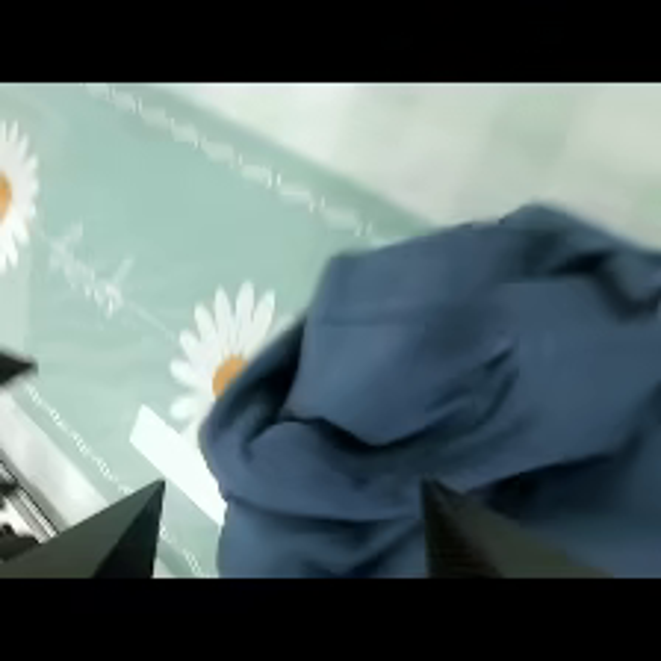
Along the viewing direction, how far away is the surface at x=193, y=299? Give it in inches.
Around 17.2 inches.

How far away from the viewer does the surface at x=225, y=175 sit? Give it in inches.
Around 16.4 inches.

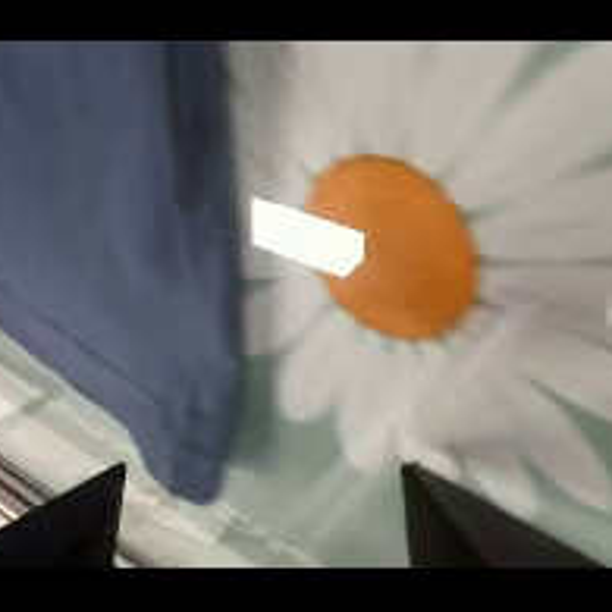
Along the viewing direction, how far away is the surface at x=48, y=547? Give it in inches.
Around 5.3 inches.

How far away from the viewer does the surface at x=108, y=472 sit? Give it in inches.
Around 7.2 inches.

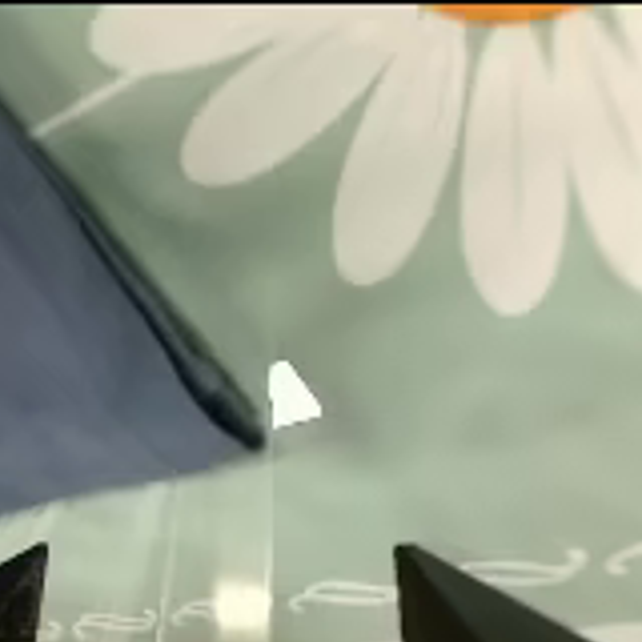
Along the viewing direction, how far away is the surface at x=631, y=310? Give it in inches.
Around 6.2 inches.

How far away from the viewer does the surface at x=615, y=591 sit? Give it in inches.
Around 8.0 inches.

